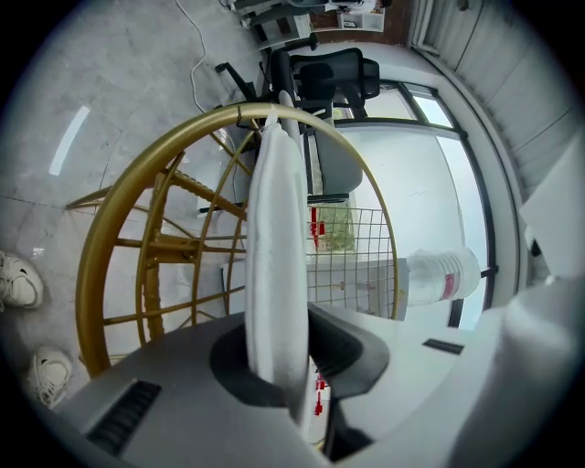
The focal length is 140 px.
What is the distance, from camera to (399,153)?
1.106m

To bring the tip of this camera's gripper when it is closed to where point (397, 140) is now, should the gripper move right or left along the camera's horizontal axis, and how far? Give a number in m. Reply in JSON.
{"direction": "right", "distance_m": 1.128}

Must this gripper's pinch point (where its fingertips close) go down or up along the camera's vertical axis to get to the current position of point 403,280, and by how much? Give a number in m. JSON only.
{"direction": "down", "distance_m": 0.116}

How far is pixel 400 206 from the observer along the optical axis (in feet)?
3.550

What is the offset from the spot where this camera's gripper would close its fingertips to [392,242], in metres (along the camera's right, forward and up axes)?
(0.281, 0.240, 0.032)

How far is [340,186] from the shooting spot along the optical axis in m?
0.741

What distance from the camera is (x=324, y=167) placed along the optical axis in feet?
2.543

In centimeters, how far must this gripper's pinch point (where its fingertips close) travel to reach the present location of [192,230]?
60.3

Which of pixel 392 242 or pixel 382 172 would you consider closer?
pixel 392 242

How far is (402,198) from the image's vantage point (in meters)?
1.081

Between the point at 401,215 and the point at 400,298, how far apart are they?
3.202ft

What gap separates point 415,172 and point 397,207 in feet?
1.523

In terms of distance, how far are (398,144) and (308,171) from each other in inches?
41.33

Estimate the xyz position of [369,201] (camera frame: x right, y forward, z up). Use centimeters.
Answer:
(71.1, 116.3, 31.2)

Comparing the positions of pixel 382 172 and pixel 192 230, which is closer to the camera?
pixel 192 230

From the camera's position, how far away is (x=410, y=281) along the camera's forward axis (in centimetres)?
48.5

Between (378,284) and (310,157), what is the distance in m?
1.260

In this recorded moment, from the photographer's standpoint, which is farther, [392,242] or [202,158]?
[202,158]

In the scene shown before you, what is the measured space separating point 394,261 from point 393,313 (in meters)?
0.154

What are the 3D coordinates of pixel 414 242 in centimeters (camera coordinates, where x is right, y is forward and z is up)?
(110.9, 102.2, -6.7)

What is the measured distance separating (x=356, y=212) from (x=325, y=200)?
0.786 m

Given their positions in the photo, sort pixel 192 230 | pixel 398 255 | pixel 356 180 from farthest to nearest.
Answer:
pixel 398 255 > pixel 356 180 > pixel 192 230

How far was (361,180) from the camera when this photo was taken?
762 millimetres

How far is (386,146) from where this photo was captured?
1.148 metres

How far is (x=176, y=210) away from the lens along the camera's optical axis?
0.445 metres

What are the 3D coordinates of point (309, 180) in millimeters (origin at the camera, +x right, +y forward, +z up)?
(156, 1221, 506)

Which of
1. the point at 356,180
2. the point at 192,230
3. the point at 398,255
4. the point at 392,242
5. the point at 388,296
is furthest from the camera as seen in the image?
the point at 398,255
